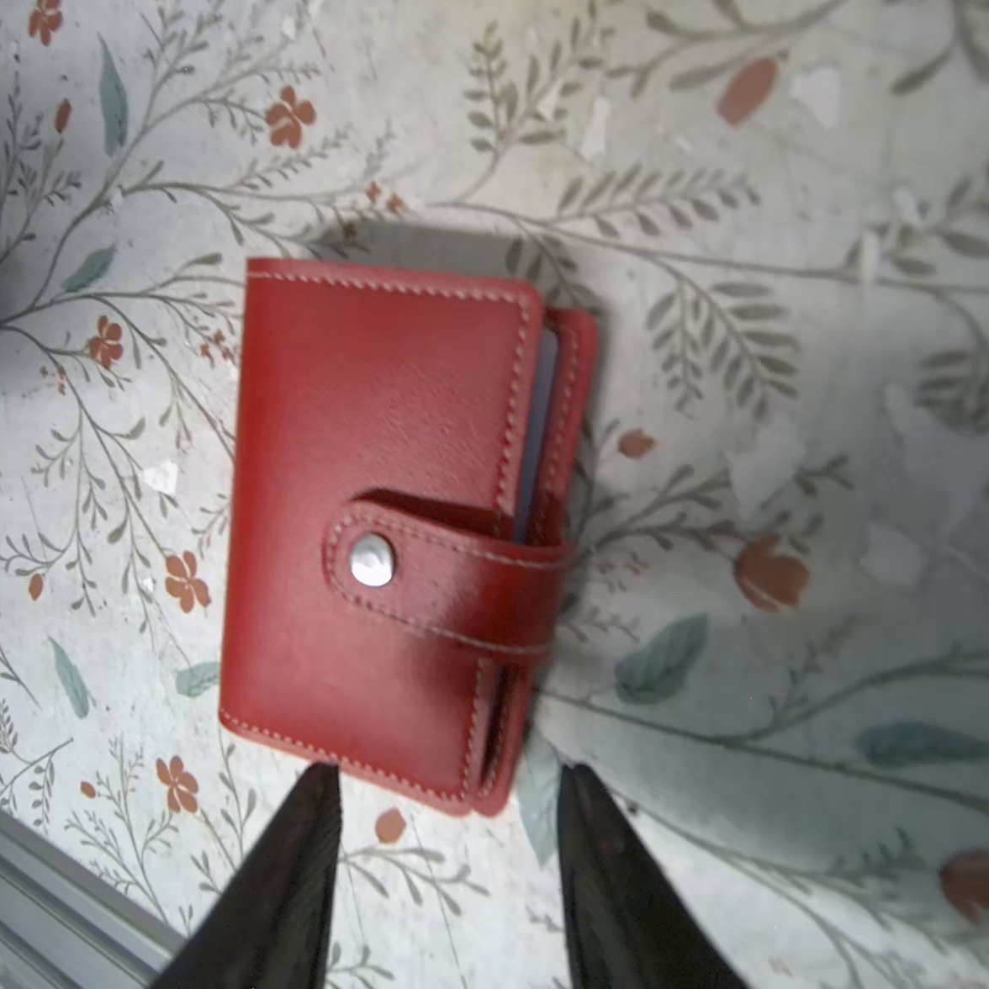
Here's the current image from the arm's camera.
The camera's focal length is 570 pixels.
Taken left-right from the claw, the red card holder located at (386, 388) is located 1 cm left.
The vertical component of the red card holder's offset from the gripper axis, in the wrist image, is 5 cm up.
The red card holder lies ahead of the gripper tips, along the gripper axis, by 5 cm.
